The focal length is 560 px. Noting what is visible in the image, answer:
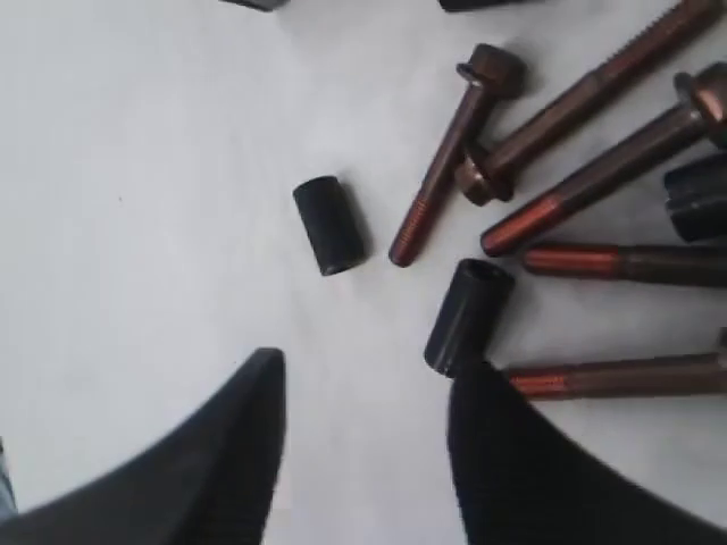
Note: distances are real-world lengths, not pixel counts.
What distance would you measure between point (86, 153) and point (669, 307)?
0.33 meters

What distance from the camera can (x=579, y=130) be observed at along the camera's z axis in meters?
0.15

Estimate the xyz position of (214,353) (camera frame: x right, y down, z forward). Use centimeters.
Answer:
(-7.6, 5.3, 27.8)

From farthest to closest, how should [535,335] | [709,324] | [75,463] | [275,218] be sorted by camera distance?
[75,463]
[275,218]
[535,335]
[709,324]

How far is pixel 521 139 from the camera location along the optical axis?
0.512 feet

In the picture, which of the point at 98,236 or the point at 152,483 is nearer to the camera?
the point at 152,483

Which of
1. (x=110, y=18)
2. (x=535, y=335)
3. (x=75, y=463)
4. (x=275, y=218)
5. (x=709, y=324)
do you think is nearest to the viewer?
(x=709, y=324)

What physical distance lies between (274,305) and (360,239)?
0.198 ft

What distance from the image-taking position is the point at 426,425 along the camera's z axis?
0.648 ft

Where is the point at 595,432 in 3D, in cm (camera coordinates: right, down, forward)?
(6.5, 5.3, 16.0)

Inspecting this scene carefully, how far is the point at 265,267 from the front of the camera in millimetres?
247

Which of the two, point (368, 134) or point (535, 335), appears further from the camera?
point (368, 134)

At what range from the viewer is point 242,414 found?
93mm

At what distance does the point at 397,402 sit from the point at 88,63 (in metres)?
0.28

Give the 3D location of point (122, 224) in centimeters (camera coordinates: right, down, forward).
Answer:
(-14.2, -1.4, 32.6)

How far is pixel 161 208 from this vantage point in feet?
0.98

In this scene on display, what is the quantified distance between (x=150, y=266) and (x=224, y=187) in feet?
0.27

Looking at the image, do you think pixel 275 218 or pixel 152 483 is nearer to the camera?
pixel 152 483

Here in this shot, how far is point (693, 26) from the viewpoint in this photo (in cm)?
13.1

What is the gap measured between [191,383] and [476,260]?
0.608ft

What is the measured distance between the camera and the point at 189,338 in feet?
0.95

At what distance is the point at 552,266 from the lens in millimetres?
156

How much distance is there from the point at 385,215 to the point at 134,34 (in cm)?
19.3
